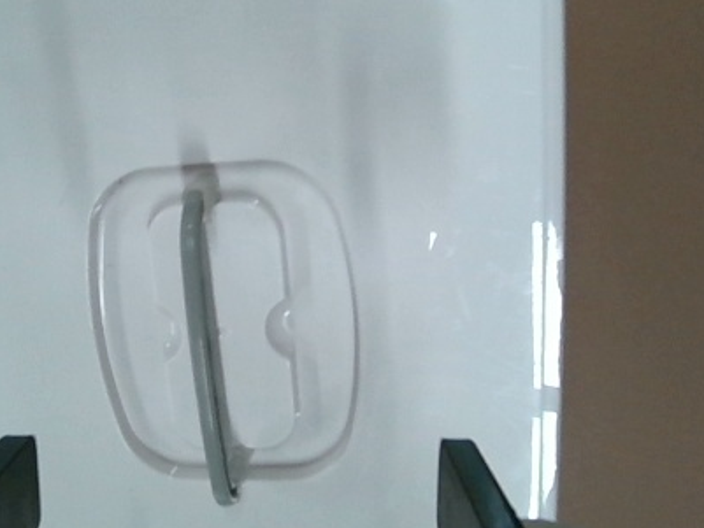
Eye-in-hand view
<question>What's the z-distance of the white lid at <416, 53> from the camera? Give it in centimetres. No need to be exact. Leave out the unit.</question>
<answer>21</answer>
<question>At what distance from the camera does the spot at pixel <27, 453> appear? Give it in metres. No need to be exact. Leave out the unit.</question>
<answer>0.14</answer>
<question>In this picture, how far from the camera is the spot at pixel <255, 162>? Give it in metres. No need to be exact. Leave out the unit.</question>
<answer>0.23</answer>
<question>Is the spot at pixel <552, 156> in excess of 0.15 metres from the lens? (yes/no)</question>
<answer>Yes</answer>
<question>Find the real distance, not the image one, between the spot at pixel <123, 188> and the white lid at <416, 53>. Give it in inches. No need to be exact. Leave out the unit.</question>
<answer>4</answer>
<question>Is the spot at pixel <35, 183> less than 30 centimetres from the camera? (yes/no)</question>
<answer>Yes</answer>
